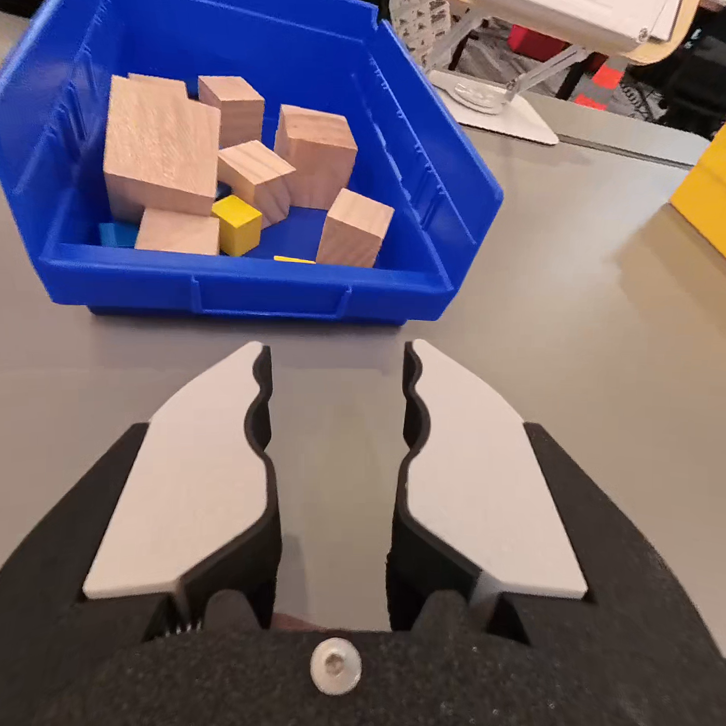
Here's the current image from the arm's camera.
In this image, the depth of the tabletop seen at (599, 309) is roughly 14.4 in.
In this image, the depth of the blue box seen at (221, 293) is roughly 8.1 in.
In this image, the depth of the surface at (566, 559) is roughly 2.6 in.
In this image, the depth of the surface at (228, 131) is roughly 13.5 in.
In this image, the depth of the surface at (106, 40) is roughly 11.1 in.
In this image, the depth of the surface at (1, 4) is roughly 15.5 in.
